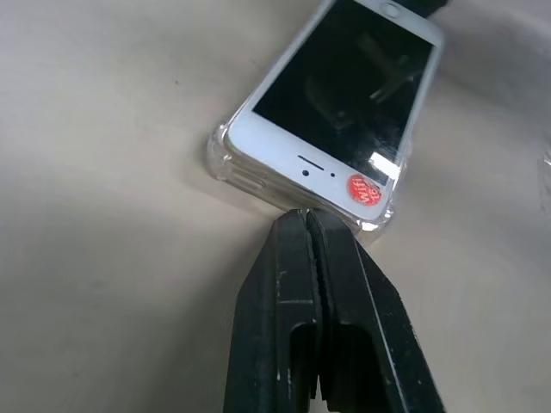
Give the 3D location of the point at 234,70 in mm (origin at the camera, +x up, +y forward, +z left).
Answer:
(52, 129, 16)

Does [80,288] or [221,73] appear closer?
[80,288]

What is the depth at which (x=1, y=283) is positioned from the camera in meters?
0.074

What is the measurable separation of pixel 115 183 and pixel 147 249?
0.072ft

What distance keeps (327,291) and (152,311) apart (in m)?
0.043

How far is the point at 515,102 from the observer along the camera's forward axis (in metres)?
0.174

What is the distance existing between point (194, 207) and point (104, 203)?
23 mm

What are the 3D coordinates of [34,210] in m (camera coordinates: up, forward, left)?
(-0.001, 0.084, 0.060)

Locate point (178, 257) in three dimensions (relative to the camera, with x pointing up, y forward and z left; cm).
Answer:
(-1.3, 8.7, 2.5)

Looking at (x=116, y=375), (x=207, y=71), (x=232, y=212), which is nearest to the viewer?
(x=116, y=375)

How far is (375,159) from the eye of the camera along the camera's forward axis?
0.113 m

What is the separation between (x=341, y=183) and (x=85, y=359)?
80mm

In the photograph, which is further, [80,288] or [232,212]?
[232,212]

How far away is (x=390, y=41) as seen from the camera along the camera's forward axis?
141mm

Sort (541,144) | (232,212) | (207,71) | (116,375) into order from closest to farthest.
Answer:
(116,375), (232,212), (207,71), (541,144)

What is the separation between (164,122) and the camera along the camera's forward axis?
108 millimetres

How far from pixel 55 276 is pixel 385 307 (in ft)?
0.240

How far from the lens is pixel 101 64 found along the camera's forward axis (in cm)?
11.3

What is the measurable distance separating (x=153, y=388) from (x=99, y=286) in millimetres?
27

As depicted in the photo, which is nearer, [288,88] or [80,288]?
[80,288]

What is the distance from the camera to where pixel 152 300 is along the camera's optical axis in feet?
0.264

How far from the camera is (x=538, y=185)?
0.142 m

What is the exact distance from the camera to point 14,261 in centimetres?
7.7
